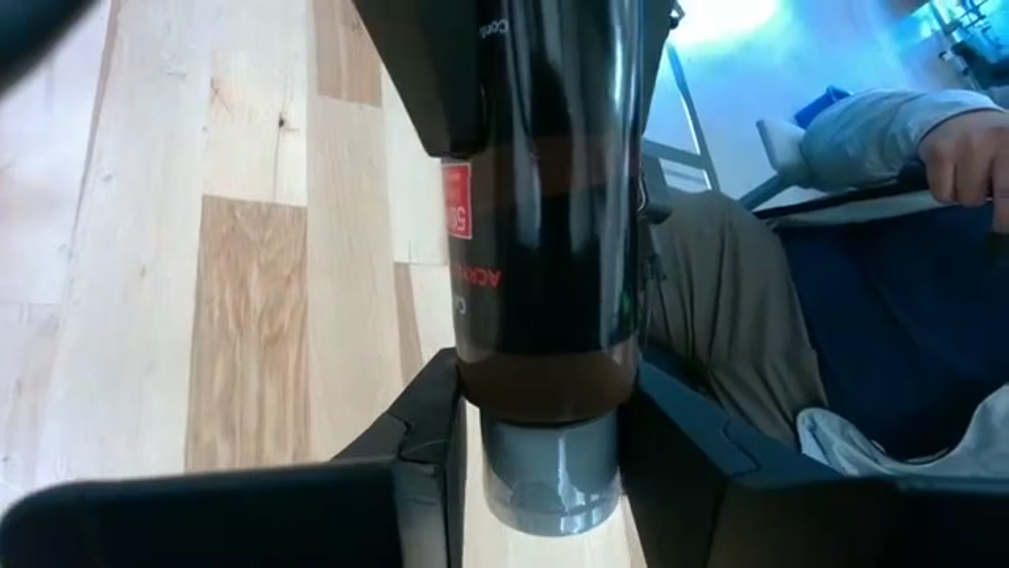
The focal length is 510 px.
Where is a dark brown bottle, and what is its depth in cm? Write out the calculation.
Pixel: (541, 194)
Endpoints: (447, 209), (633, 213)
Size in the image = sqrt((633 - 447)^2 + (213 - 209)^2) = 186 px
Actual size ≈ 2.8 cm
Depth = focal length * actual size / size in the image = 510 * 2.8 / 186 = 7.7 cm
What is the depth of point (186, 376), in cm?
20.5
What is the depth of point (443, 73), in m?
0.070
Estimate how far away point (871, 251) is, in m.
0.683
